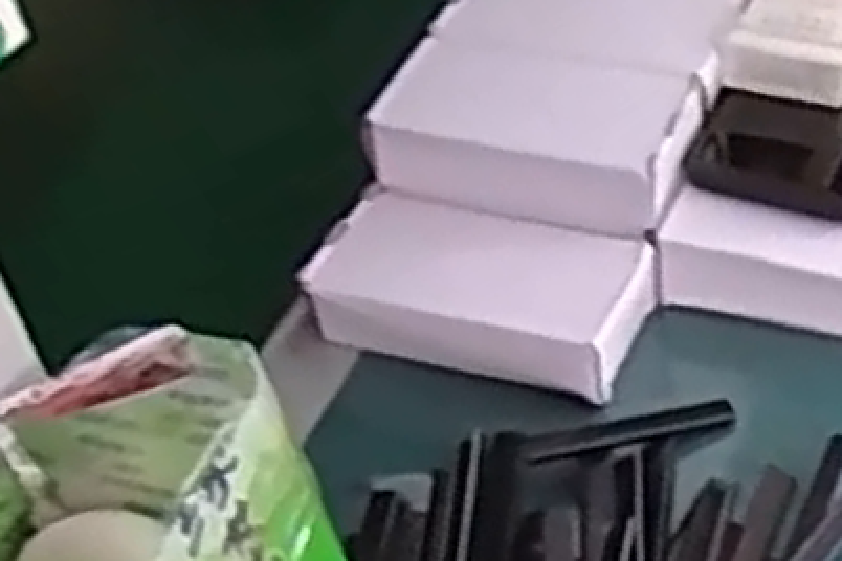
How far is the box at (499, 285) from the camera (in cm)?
63.9
